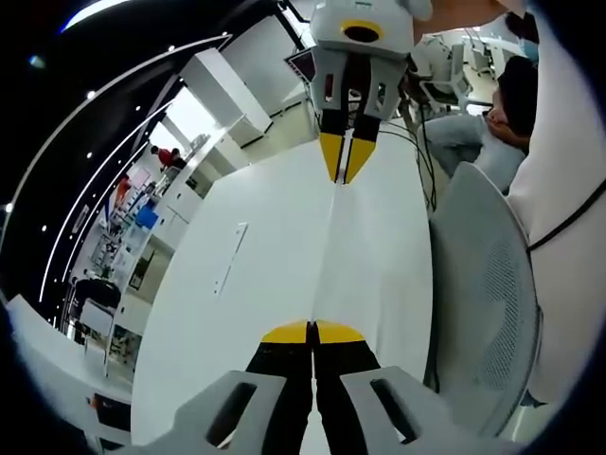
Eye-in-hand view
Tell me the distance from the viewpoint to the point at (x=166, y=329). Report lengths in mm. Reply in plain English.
The point at (x=166, y=329) appears at a camera distance of 606 millimeters.
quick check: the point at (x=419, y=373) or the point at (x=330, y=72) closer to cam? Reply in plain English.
Of the point at (x=419, y=373) and the point at (x=330, y=72), the one in front from the camera's view is the point at (x=330, y=72).
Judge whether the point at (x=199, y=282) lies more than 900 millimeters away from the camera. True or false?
False
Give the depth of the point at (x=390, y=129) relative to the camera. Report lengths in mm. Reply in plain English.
Relative to the camera, the point at (x=390, y=129) sits at a depth of 624 millimeters.
